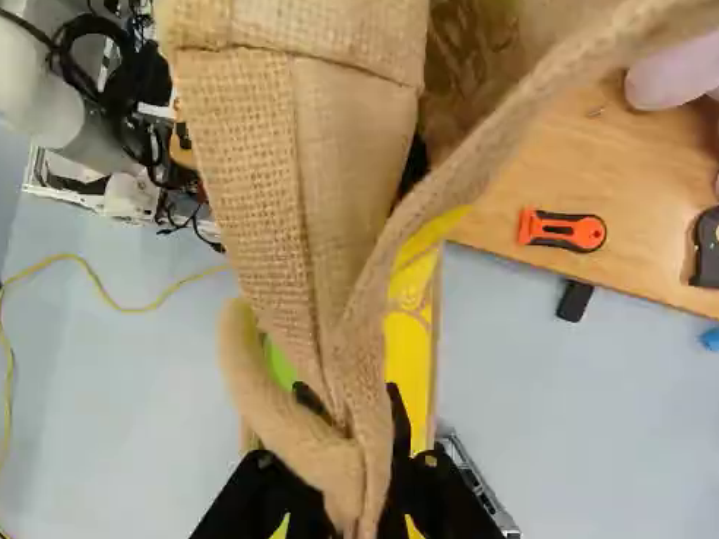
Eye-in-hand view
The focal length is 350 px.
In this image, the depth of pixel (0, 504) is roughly 115 cm.
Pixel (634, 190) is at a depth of 49 cm.
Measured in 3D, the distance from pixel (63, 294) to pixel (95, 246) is 22 cm.
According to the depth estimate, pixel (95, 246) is 124 cm from the camera.
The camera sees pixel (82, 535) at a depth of 113 cm.
